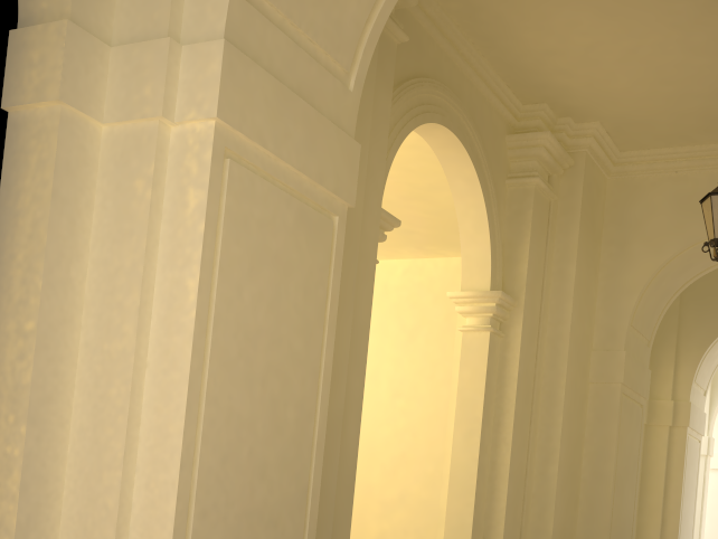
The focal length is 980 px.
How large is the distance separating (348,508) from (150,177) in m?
3.62

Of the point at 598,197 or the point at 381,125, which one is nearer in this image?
the point at 381,125

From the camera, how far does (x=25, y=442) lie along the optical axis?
202 inches

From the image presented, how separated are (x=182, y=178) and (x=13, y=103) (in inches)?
38.7

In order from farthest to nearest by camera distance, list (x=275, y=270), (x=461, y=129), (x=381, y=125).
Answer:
(x=461, y=129), (x=381, y=125), (x=275, y=270)

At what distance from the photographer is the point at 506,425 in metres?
11.4

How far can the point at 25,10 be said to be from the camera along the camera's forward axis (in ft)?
19.3

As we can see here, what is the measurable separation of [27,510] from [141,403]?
815 millimetres

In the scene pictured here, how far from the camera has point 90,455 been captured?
17.4 feet

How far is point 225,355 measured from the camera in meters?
5.49

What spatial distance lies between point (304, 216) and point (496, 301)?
549 cm

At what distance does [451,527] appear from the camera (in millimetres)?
10995

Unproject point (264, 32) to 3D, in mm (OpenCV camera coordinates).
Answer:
(-523, -1296, 5976)

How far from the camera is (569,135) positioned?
1268 centimetres

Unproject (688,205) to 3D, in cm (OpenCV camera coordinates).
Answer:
(423, -82, 1284)

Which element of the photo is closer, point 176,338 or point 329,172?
point 176,338

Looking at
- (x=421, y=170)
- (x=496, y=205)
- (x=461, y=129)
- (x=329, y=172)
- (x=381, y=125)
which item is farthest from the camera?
(x=421, y=170)

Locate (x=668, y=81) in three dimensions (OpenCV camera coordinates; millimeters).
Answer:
(3400, -2030, 11262)

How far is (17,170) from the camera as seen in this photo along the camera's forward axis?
18.5 feet

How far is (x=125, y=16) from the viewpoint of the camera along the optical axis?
19.4ft

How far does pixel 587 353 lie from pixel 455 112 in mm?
3856

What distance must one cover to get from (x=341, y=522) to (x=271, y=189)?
10.5 feet

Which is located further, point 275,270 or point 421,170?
point 421,170
